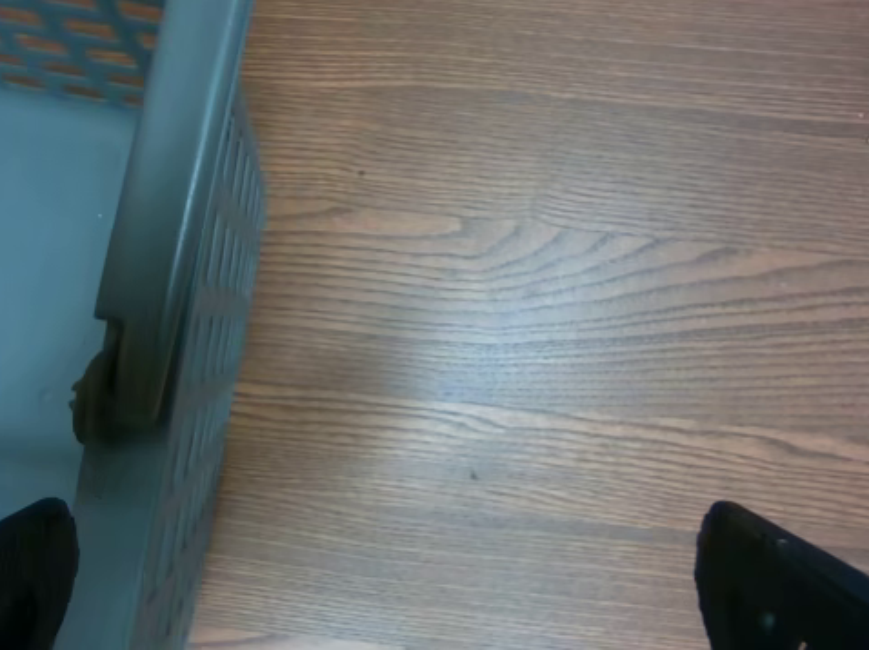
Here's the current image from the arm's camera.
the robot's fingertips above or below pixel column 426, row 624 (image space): Above.
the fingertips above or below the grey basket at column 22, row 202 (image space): Below.
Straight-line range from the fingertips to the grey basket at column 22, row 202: 39.2 cm.
